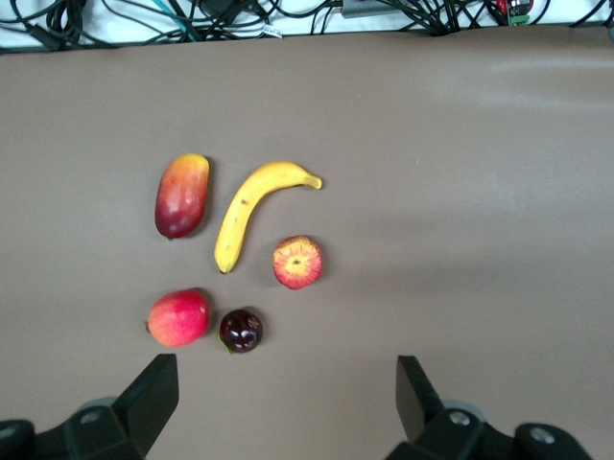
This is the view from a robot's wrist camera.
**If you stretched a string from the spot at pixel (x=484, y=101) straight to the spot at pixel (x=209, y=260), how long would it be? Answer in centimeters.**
~46.8 centimeters

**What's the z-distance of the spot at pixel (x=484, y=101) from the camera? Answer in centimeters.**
~54.4 centimeters

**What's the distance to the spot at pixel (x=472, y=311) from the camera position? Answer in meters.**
~0.554 meters

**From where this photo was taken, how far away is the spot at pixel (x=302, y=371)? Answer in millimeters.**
~556 millimeters

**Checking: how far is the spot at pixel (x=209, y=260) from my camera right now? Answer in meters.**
~0.549 meters

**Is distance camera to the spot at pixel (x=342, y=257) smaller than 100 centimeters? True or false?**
True

